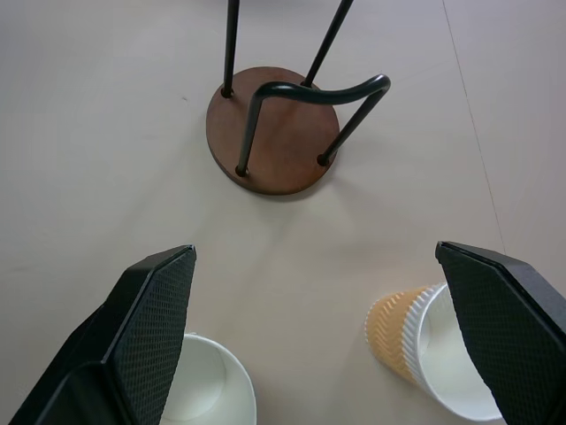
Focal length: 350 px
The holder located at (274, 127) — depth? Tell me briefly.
The distance between the lens and the holder located at (274, 127) is 27.4 cm.
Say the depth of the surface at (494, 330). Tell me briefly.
The z-distance from the camera to the surface at (494, 330) is 7.5 cm.
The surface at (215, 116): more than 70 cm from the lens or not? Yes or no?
no
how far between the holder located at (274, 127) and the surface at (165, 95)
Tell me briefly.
As the crow flies, the holder located at (274, 127) to the surface at (165, 95) is 8.6 cm.
